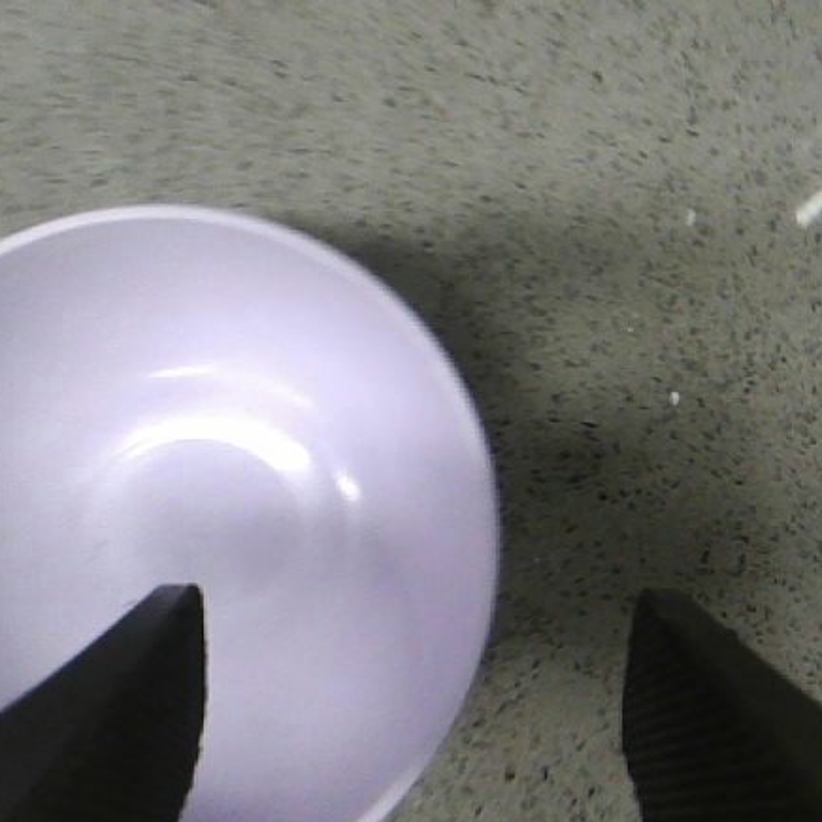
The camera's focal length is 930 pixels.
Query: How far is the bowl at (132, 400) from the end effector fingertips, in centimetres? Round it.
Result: 13cm
